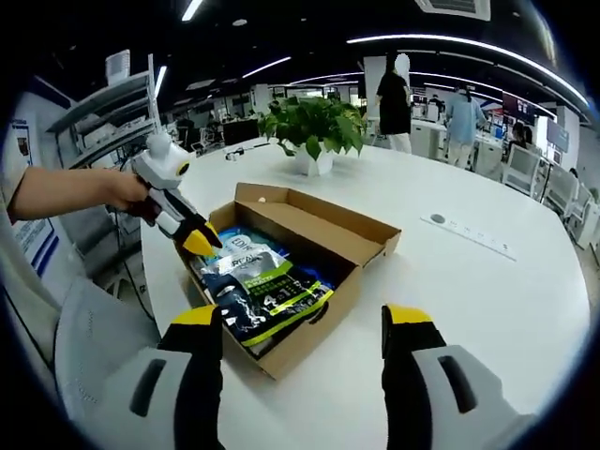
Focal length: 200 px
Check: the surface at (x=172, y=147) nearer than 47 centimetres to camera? Yep.
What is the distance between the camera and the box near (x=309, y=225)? 37.0 centimetres.
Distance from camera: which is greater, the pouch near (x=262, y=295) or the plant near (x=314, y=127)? The plant.
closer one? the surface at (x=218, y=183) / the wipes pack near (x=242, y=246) The wipes pack near (x=242, y=246).
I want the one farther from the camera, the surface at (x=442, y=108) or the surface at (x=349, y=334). The surface at (x=442, y=108).
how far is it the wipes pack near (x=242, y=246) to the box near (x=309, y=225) 13.0 centimetres.
